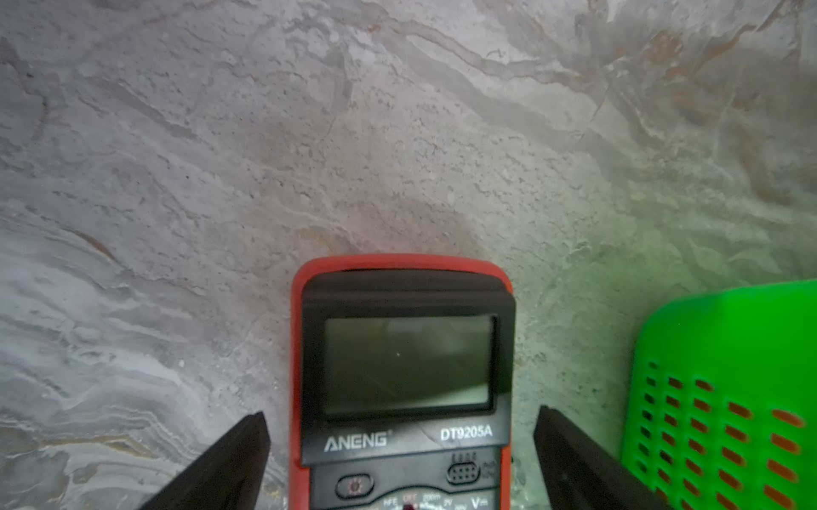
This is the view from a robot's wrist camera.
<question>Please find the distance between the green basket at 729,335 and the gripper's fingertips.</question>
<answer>approx. 4.9 inches</answer>
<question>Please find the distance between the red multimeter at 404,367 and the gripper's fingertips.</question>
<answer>approx. 0.6 inches</answer>
